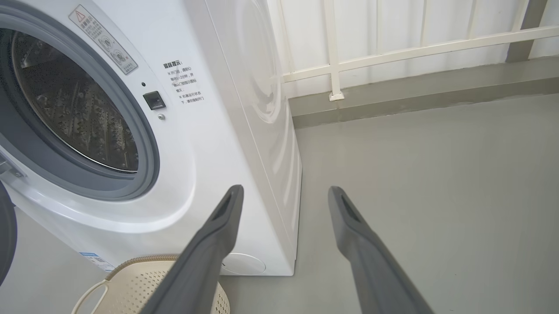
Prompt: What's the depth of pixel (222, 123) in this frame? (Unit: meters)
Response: Approx. 0.262 m

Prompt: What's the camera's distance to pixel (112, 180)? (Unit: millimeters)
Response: Approx. 430 mm

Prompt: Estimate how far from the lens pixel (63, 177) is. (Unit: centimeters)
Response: Approx. 39.8 cm

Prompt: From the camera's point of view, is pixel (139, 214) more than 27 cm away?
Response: Yep

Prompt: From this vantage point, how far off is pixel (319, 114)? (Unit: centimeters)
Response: Approx. 102.0 cm

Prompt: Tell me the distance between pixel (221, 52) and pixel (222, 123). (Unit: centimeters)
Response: Approx. 8.2 cm

